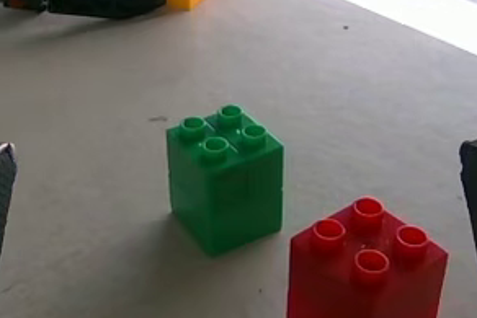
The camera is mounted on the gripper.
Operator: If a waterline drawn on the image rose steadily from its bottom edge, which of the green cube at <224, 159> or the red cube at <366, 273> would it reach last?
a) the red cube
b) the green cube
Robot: b)
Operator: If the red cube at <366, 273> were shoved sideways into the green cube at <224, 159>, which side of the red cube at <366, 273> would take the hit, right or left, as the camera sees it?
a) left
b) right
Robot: a)
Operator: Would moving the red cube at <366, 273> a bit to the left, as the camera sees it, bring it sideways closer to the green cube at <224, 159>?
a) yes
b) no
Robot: a)
